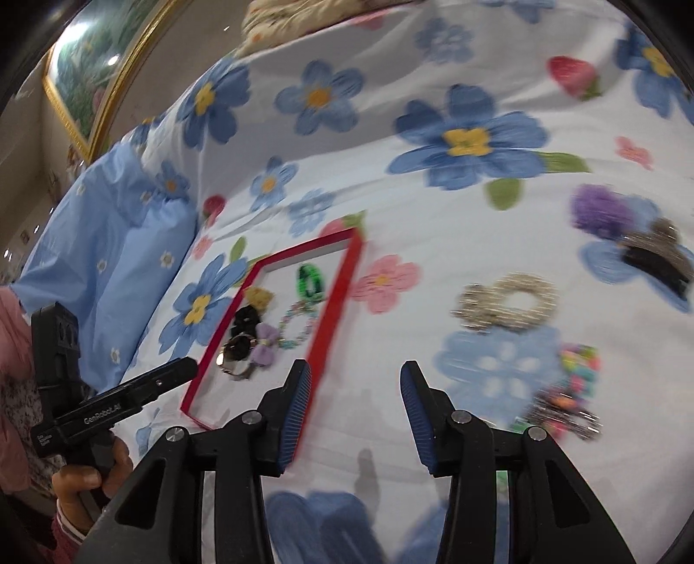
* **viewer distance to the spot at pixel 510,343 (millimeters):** 183
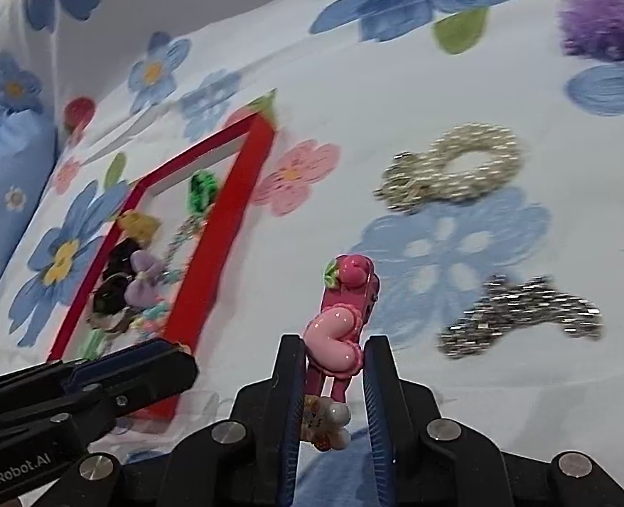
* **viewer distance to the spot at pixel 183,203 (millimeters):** 446
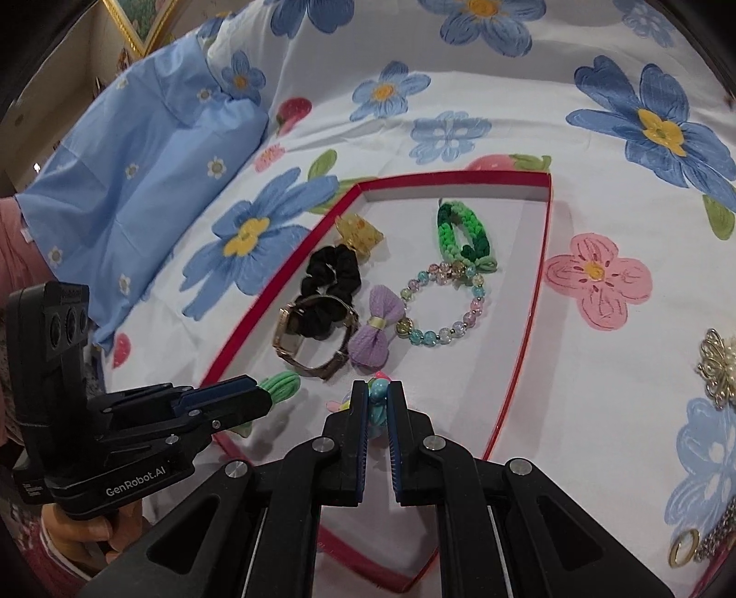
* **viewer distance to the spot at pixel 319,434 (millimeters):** 166
